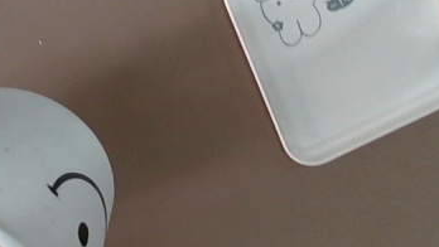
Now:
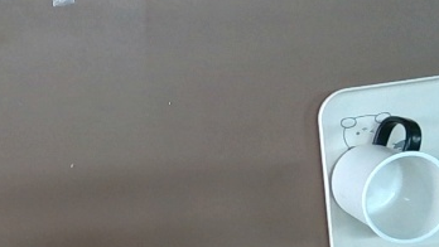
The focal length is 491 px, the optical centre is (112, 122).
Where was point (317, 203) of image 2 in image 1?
[253, 101]
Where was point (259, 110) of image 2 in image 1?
[150, 14]
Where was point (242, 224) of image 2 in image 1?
[174, 152]
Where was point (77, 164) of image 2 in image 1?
out of view
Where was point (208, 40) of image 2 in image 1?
out of view
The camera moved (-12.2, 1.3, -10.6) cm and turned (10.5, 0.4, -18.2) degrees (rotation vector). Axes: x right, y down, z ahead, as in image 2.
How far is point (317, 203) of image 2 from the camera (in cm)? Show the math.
In image 1: (253, 101)
Lens distortion: small
With the camera's turn undone = (253, 101) rotated by (-10.5, -0.4, 18.2) degrees = (237, 235)
Disparity in x = 237 − 317 = -80 px
Pixels from centre = 237 − 112 = 125 px
Depth = (focal length × move right − pixels from centre × move ahead) ÷ disparity = (491 × (-12.2) − 125 × (-10.6)) ÷ (-80) = (-5990.2 − (-1325)) ÷ (-80) = -4665.2 ÷ (-80) = 58.3 cm
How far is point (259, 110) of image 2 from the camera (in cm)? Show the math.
In image 1: (150, 14)
Lens distortion: small
With the camera's turn undone = (150, 14) rotated by (-10.5, -0.4, 18.2) degrees = (163, 120)
Disparity in x = 163 − 259 = -96 px
Pixels from centre = 163 − 112 = 51 px
Depth = (focal length × move right − pixels from centre × move ahead) ÷ disparity = (491 × (-12.2) − 51 × (-10.6)) ÷ (-96) = (-5990.2 − (-540.6)) ÷ (-96) = -5449.6 ÷ (-96) = 56.8 cm
